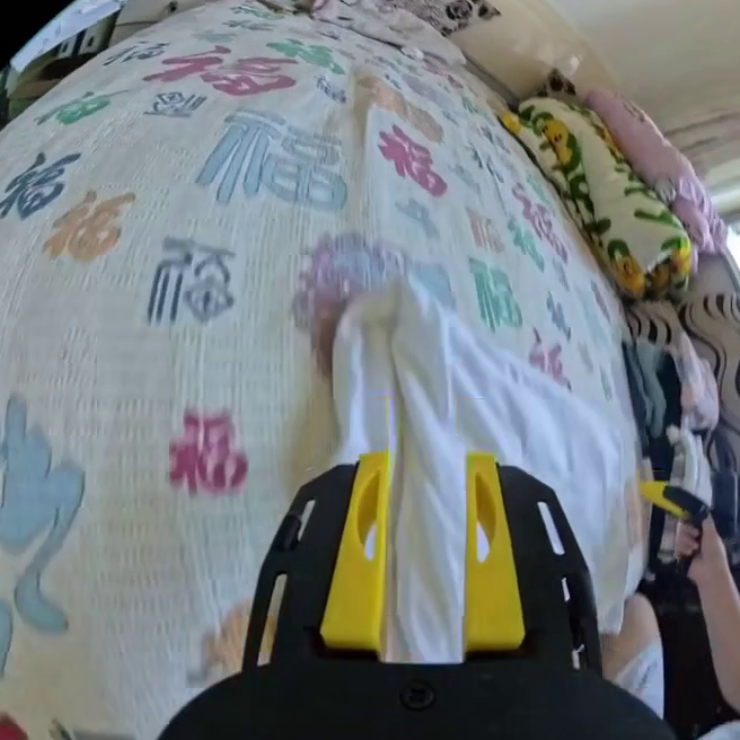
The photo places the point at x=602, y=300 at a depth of 82.9 cm.
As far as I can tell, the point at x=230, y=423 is 19.3 cm from the camera.
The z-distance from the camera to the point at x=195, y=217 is 22.9 cm.
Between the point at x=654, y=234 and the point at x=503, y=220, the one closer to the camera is the point at x=503, y=220.
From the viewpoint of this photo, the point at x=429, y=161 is 46.9 cm away.
